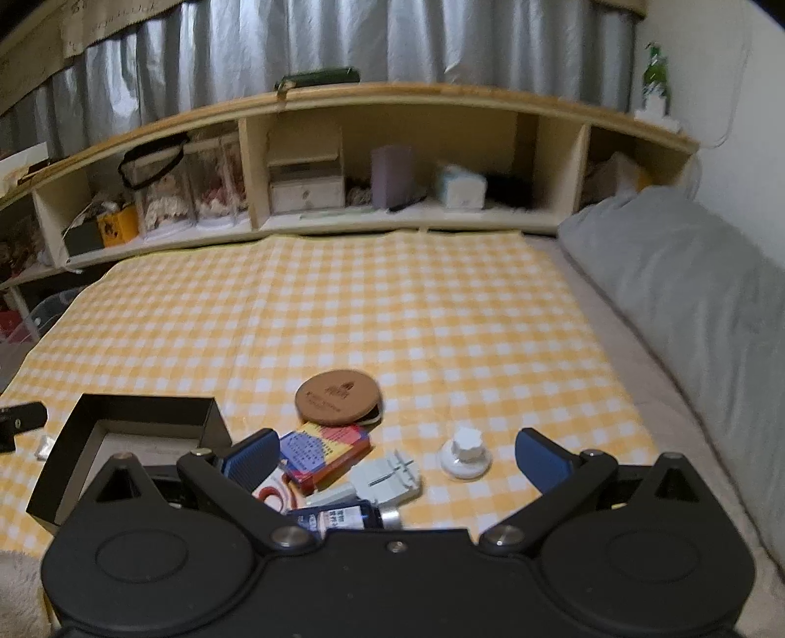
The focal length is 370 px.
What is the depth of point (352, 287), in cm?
58.4
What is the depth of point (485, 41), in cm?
71.7
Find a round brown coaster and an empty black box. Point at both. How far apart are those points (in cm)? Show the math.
Round brown coaster: at (337, 396), depth ≈ 39.7 cm
Empty black box: at (147, 410), depth ≈ 33.1 cm
Offset in the image plane ≈ 21.3 cm
Depth offset = 39.7 - 33.1 = 6.6 cm
Straight-line distance = √(offset in the image plane² + depth offset²) = √(21.3² + 6.6²) = 22.3 cm
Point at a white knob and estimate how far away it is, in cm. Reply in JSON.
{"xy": [465, 458], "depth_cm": 33.1}
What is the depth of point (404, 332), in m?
0.502
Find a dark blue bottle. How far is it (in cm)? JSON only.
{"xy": [344, 517], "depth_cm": 25.6}
